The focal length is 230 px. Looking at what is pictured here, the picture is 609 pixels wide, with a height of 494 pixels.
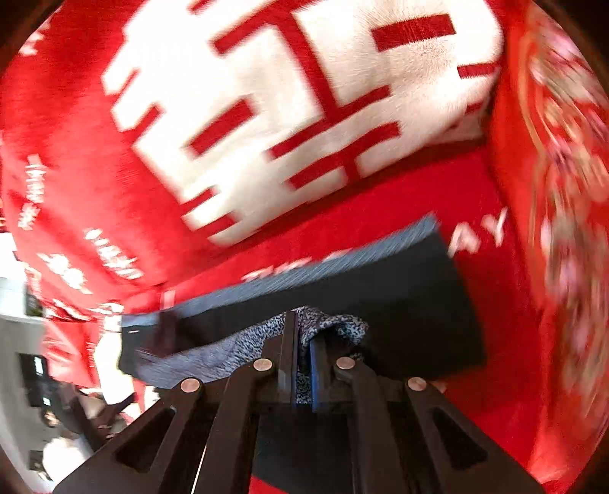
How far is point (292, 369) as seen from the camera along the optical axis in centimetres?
7.6

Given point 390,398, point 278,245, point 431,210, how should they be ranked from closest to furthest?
point 390,398
point 431,210
point 278,245

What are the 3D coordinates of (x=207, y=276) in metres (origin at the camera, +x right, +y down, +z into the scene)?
(-0.152, 0.030, 0.362)

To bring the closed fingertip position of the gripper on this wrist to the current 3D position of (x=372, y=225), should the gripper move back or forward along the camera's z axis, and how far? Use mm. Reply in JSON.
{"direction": "forward", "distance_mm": 106}

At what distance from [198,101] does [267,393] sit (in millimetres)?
211

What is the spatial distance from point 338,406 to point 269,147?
20.7 centimetres

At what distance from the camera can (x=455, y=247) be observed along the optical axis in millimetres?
186

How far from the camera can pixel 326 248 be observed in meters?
0.259

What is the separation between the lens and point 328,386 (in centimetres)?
6.9

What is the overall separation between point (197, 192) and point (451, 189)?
27.3 centimetres

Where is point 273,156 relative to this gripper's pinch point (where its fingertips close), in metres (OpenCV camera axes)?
(-0.026, -0.134, 0.079)

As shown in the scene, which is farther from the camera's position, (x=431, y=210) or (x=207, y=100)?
(x=431, y=210)

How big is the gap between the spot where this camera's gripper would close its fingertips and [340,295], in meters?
0.085

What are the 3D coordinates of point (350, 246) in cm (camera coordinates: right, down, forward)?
(5.3, -1.3, 24.4)

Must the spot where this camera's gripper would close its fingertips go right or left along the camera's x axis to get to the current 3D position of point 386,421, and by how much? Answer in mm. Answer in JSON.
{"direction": "right", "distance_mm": 22}

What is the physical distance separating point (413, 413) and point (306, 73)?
21.1 cm

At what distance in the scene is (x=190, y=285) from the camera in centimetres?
38.3

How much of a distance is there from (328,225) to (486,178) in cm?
19.0

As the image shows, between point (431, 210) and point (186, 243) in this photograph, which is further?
point (186, 243)

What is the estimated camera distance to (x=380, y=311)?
183 millimetres

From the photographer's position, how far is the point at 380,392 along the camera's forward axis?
0.062 meters

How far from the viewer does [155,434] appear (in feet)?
0.150

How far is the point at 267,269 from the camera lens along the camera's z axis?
29.7 centimetres

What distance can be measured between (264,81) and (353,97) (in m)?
0.074

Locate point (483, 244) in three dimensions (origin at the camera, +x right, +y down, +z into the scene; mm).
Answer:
(173, -13, 170)

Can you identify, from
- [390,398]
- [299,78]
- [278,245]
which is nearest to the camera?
[390,398]

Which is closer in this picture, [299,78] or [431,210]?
[299,78]
